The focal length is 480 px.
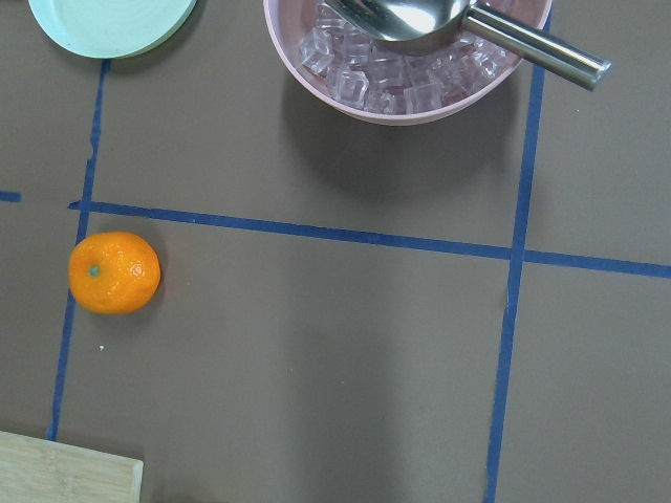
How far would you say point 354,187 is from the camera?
0.43 m

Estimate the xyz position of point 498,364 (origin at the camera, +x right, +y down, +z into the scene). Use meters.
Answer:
(0.134, 0.095, 0.403)

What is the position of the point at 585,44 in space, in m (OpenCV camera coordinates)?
(0.207, -0.171, 0.403)

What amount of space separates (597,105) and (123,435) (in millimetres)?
510

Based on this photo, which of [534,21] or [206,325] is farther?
[206,325]

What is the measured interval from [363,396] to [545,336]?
6.30 inches

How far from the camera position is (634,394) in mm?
385

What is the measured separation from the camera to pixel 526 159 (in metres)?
0.41

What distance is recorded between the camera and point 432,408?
0.41 metres

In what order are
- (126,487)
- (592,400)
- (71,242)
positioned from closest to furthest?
(592,400), (126,487), (71,242)

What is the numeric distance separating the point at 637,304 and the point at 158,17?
1.625ft

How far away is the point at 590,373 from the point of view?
391 millimetres

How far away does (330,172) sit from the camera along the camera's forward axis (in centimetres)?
43.3

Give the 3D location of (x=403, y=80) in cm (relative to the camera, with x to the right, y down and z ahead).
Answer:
(5.0, -12.9, 36.9)

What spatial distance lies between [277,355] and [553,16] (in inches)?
14.81

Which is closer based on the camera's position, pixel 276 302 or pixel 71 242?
pixel 276 302

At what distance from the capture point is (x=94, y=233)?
18.38 inches

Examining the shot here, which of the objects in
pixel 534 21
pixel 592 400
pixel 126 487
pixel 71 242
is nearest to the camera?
pixel 534 21

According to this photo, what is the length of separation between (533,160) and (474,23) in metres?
0.14

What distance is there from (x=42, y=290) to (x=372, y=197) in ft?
1.10

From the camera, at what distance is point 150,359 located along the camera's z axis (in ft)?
1.48

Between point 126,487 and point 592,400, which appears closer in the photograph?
point 592,400

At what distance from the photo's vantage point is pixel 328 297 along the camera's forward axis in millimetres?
428
